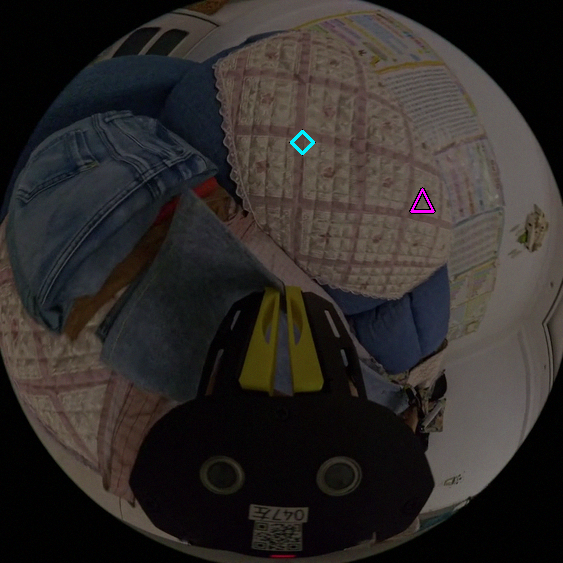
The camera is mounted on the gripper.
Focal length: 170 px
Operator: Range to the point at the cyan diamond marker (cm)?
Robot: 116
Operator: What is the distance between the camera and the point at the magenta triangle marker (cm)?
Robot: 142
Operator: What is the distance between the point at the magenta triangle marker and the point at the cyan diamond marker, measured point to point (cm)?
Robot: 155
